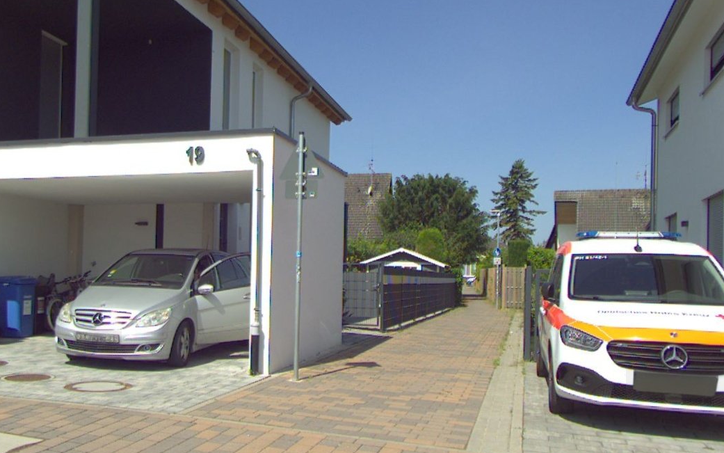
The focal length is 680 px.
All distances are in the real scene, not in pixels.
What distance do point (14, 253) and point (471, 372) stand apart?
340 inches

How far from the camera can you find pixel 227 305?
31.8 feet

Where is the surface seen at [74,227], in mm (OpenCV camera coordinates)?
(-6117, -6, 13879)

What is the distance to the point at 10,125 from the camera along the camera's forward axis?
12145 mm

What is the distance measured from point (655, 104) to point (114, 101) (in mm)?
12852

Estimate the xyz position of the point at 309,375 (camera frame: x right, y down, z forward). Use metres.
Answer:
(-0.66, 1.77, 8.42)

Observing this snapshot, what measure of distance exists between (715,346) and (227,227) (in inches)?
417

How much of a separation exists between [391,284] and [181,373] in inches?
393

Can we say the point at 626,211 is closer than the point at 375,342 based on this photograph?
No

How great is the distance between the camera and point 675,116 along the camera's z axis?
1550 centimetres

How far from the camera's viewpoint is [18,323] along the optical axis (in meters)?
11.3

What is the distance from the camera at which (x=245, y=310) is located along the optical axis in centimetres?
868

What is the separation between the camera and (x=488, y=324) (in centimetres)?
1912

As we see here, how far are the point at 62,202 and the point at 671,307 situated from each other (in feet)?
38.0

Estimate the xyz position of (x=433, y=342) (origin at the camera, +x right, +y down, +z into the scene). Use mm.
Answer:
(1326, 2140, 13504)

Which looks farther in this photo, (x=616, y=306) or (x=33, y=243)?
(x=33, y=243)

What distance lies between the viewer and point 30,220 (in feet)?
41.8

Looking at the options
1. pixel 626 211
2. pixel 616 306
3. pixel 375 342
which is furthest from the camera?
pixel 626 211

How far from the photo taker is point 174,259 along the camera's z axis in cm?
1165

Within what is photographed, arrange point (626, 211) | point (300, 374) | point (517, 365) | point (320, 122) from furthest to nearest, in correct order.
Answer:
point (626, 211), point (320, 122), point (517, 365), point (300, 374)

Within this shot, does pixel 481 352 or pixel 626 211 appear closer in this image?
pixel 481 352

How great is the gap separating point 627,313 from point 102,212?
10768mm

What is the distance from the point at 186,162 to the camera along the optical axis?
29.4 ft
